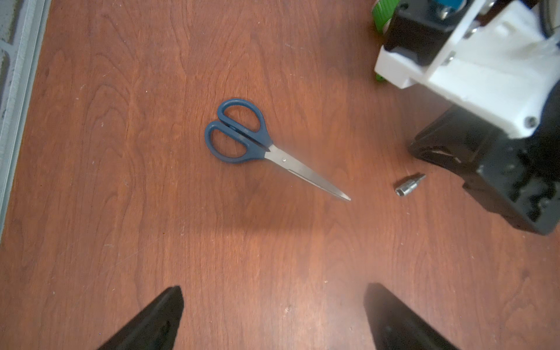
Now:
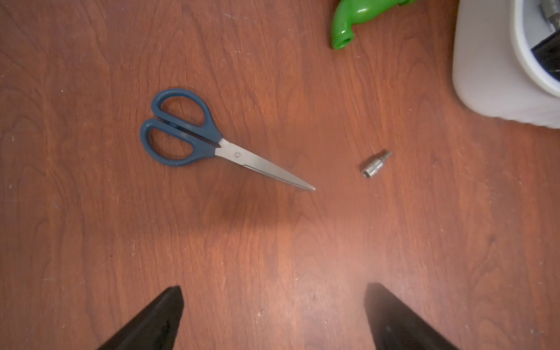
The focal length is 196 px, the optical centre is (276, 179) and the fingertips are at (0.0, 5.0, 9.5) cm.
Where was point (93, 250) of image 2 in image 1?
[149, 226]
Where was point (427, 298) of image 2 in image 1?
[454, 324]
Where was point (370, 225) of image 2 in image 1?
[401, 241]
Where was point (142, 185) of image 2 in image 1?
[198, 176]
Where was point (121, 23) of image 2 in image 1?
[200, 44]
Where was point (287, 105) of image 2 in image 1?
[331, 123]
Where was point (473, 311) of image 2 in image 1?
[504, 346]
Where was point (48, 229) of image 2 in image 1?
[116, 202]
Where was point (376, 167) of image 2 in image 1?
[410, 187]
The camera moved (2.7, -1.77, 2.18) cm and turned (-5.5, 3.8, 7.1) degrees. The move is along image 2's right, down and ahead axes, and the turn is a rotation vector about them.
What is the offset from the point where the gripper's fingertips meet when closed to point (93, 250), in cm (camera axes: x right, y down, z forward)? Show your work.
Same point in image 1: (149, 226)
Lens distortion: small
With the camera's turn undone = (149, 226) rotated by (5.5, -3.8, -7.1) degrees = (139, 225)
Disparity in x = 139 - 93 = 46 px
Pixels from centre = 139 - 276 = -137 px
Depth = (focal length * move right - pixels from centre * move ahead) / disparity = (196 * 2.7 - (-137) * 2.18) / 46 = (529.2 - (-298.66)) / 46 = 827.86 / 46 = 18.0 cm
Right of the camera ≈ -16.8 cm
Down from the camera ≈ 6.1 cm
From the fingertips = (right, down, depth) - fingertips = (-16.8, 6.1, 18.0) - (0.0, 5.0, 9.5) = (-16.8, 1.1, 8.5) cm
Would the fingertips close on that exact spot? no
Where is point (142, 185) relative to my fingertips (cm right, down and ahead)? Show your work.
Same point in image 1: (198, 176)
Lens distortion: small
With the camera's turn undone = (198, 176) rotated by (5.5, -3.8, -7.1) degrees = (181, 168)
Disparity in x = 181 - 142 = 39 px
Pixels from centre = 181 - 276 = -95 px
Depth = (focal length * move right - pixels from centre * move ahead) / disparity = (196 * 2.7 - (-95) * 2.18) / 39 = (529.2 - (-207.1)) / 39 = 736.3 / 39 = 18.9 cm
Right of the camera = (x - centre x) * depth / focal length = (142 - 276) * 18.9 / 196 = -12.9 cm
Down from the camera = (y - centre y) * depth / focal length = (185 - 179) * 18.9 / 196 = 0.6 cm
From the fingertips = (right, down, depth) - fingertips = (-12.9, 0.6, 18.9) - (0.0, 5.0, 9.5) = (-12.9, -4.4, 9.4) cm
Would the fingertips close on that exact spot? no
